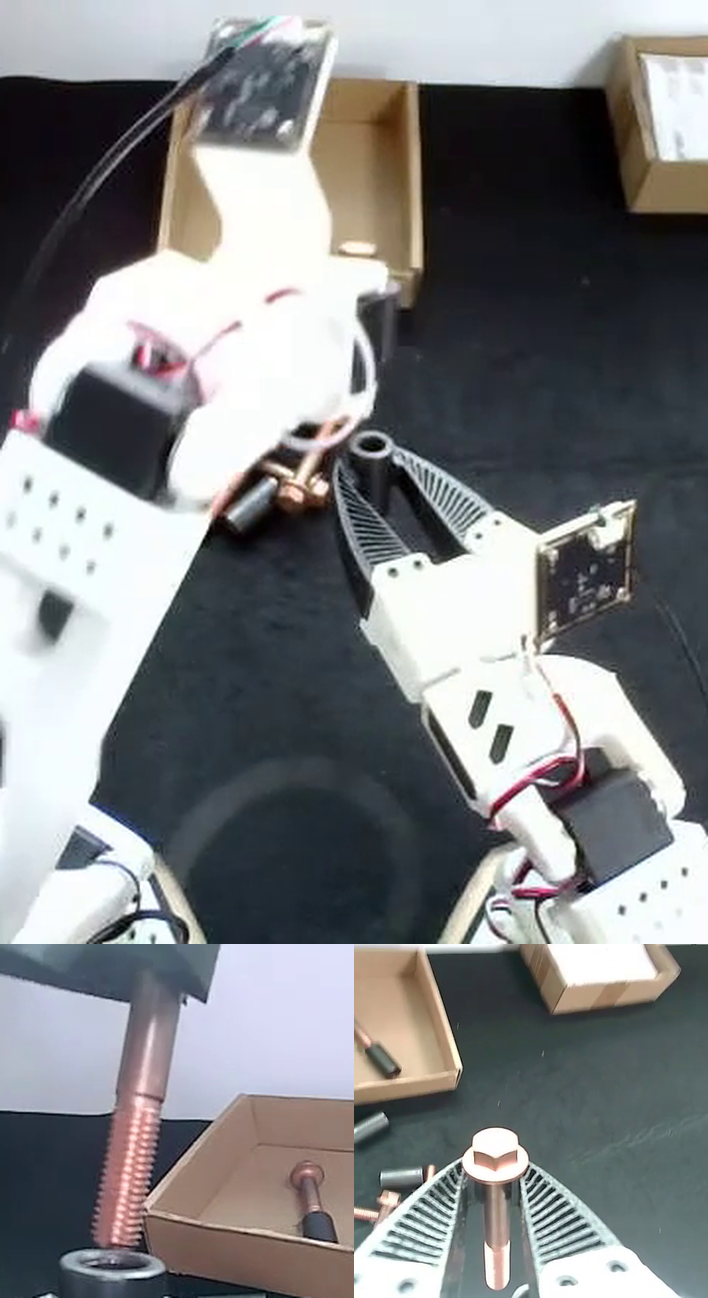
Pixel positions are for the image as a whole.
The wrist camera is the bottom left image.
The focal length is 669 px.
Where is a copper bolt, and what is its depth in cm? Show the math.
Position in the image: (137, 1109)
Edge pixels: (113, 1245), (160, 982)
Span in pixels = √((160 − 113)² + (1245 − 982)²) = 267 px
True span ≈ 4.7 cm
Depth = focal length × true span / span in pixels = 669 × 4.7 / 267 = 11.8 cm
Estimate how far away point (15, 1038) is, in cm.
58.2
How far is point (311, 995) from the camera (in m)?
0.444
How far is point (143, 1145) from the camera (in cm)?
12.0
